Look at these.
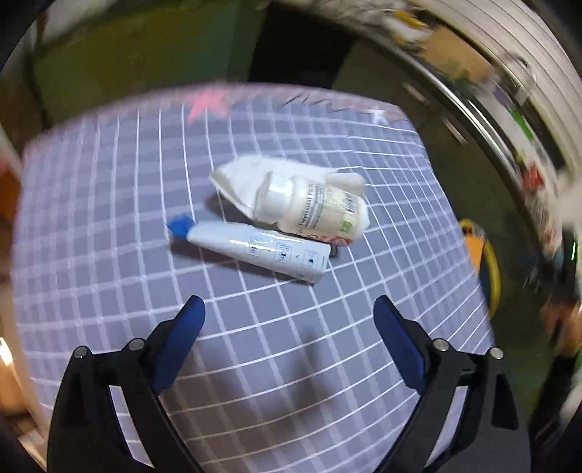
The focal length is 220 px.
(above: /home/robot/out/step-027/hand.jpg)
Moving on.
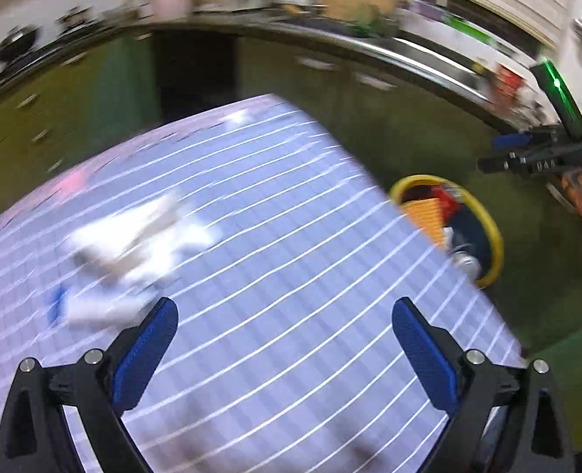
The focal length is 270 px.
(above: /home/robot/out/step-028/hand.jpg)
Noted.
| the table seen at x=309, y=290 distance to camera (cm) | 24.0 |
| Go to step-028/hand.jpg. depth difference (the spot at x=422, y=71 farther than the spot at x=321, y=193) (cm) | 19.1 |
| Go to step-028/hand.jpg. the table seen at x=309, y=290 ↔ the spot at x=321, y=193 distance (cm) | 12.4 |
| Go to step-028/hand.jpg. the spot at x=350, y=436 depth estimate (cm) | 16.5 |
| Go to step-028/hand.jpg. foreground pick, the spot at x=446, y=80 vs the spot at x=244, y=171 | spot at x=244, y=171 |
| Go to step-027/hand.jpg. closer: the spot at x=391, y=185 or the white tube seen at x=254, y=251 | white tube seen at x=254, y=251 |
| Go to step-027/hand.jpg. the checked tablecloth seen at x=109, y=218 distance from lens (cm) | 14.7 |
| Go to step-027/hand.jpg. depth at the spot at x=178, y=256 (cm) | 15.8 |
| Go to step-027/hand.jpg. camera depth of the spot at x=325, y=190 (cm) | 15.7 |
